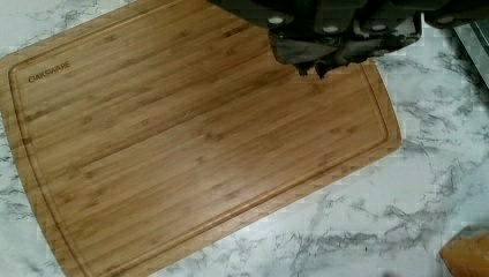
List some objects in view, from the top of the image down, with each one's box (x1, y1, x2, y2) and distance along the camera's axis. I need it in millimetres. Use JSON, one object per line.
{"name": "wooden cutting board", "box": [0, 0, 400, 276], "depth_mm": 403}
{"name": "orange-brown object", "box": [441, 227, 489, 277], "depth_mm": 376}

